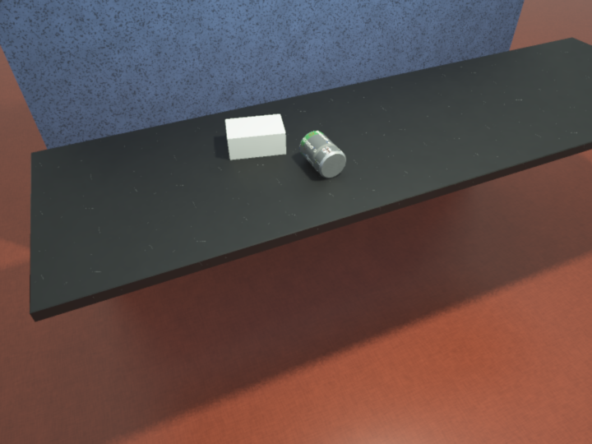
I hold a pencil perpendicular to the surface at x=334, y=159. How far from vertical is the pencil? 90 deg
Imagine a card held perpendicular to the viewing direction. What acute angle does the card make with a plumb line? 42 deg
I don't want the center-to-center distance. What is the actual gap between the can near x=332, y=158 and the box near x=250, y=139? 4.4 cm
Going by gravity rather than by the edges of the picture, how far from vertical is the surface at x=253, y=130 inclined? 90 deg
